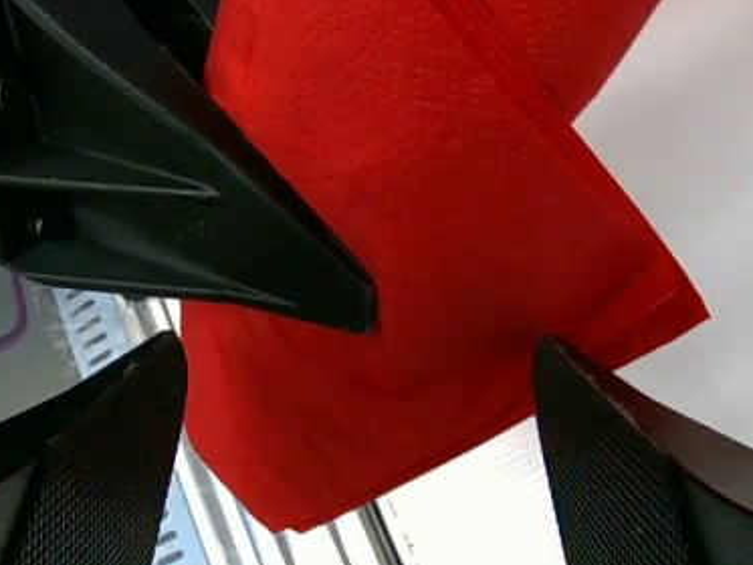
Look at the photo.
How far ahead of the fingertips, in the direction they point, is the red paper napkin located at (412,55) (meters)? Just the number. 0.009
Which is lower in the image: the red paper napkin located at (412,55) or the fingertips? the fingertips
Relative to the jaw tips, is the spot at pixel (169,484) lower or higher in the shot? lower
